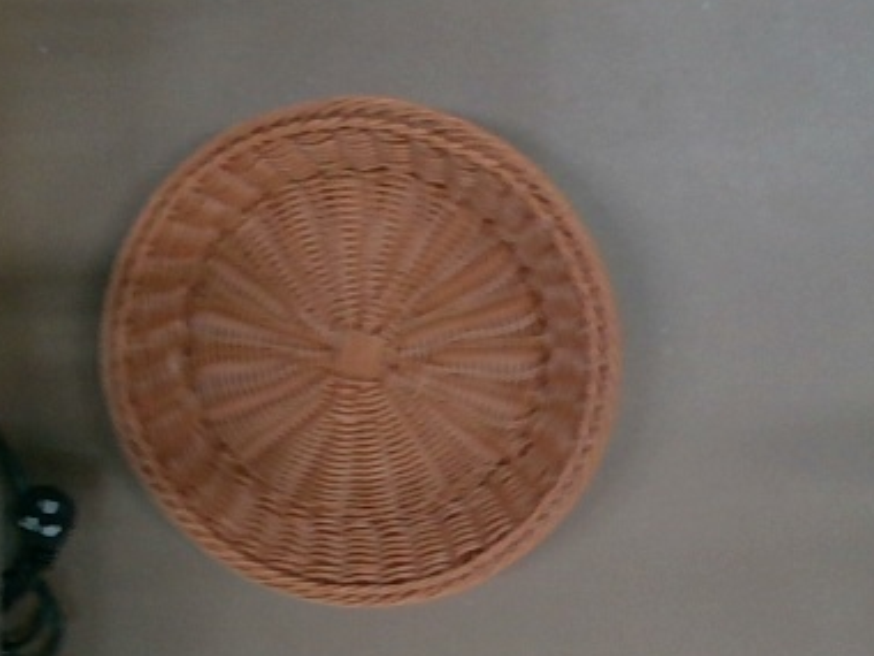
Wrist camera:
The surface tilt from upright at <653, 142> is 90 deg.
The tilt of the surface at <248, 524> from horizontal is 47 deg.
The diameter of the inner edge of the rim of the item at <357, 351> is 274 millimetres.
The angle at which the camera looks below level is 80 deg.
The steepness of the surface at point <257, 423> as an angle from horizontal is 1 deg.
